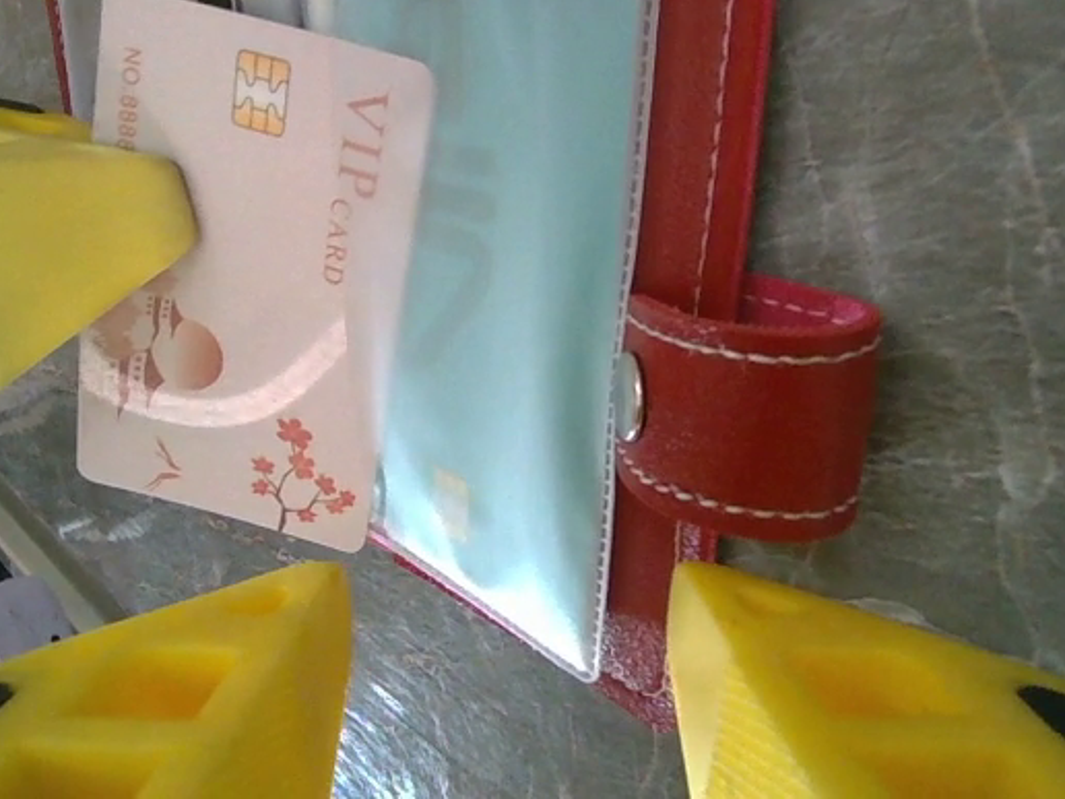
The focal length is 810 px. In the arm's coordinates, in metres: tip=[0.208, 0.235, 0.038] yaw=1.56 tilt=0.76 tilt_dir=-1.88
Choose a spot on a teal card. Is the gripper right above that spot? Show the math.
Teal card: at (510, 203)
Spot straight below the gripper: (587, 548)
Gap right in the image ~ -0.013 m
Gap up in the image ~ 0.043 m
Image right, in the arm's axes = (cos(yaw), sin(yaw)) = (cos(1.56), sin(1.56)) = (0.011, 1.000)
Image up, in the arm's axes = (-sin(yaw), cos(yaw)) = (-1.000, 0.011)
Move = gap right * image right + gap up * image up = -0.013 * (0.011, 1.000) + 0.043 * (-1.000, 0.011) = (-0.043, -0.013) m
New position = tip + move = (0.208, 0.235) + (-0.043, -0.013) = (0.165, 0.222) m
Distance to move = sqrt((-0.043)**2 + (-0.013)**2) = 0.045 m
Lined up (within 0.02 m)? 0.045 >= 0.02, so no
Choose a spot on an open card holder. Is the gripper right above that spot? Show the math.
Open card holder: at (727, 56)
Spot straight below the gripper: (587, 548)
Gap right in the image ~ 0.014 m
Gap up in the image ~ 0.060 m
Image right, in the arm's axes = (cos(yaw), sin(yaw)) = (cos(1.56), sin(1.56)) = (0.011, 1.000)
Image up, in the arm's axes = (-sin(yaw), cos(yaw)) = (-1.000, 0.011)
Move = gap right * image right + gap up * image up = 0.014 * (0.011, 1.000) + 0.060 * (-1.000, 0.011) = (-0.060, 0.015) m
New position = tip + move = (0.208, 0.235) + (-0.060, 0.015) = (0.148, 0.250) m
Distance to move = sqrt((-0.060)**2 + 0.015**2) = 0.062 m
Lined up (within 0.02 m)? 0.062 >= 0.02, so no
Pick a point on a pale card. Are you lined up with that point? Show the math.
Pale card: at (250, 283)
Spot straight below the gripper: (587, 548)
Gap right in the image ~ -0.060 m
Gap up in the image ~ 0.027 m
Image right, in the arm's axes = (cos(yaw), sin(yaw)) = (cos(1.56), sin(1.56)) = (0.011, 1.000)
Image up, in the arm's axes = (-sin(yaw), cos(yaw)) = (-1.000, 0.011)
Move = gap right * image right + gap up * image up = -0.060 * (0.011, 1.000) + 0.027 * (-1.000, 0.011) = (-0.028, -0.060) m
New position = tip + move = (0.208, 0.235) + (-0.028, -0.060) = (0.180, 0.175) m
Distance to move = sqrt((-0.028)**2 + (-0.060)**2) = 0.066 m
Lined up (within 0.02 m)? 0.066 >= 0.02, so no
